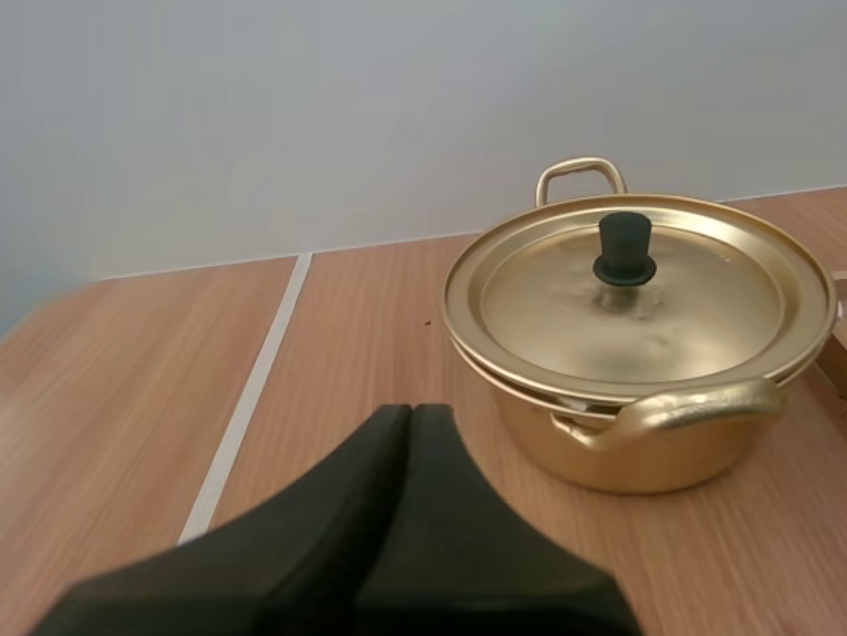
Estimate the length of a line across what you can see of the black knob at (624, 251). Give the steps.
Actual size ≈ 3.3 cm
Edges: (624, 212), (624, 287)
Apparent size = 287 − 212 = 75 px
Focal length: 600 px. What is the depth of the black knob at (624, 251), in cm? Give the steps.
Depth = focal length × actual size ÷ apparent size = 600 × 3.3 ÷ 75 = 26.4 cm
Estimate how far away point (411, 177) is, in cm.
46.1
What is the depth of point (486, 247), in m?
0.32
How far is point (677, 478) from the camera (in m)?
0.25
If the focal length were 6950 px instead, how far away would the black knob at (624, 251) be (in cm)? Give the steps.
Depth = focal length × actual size ÷ apparent size = 6950 × 3.3 ÷ 75 = 305.8 cm
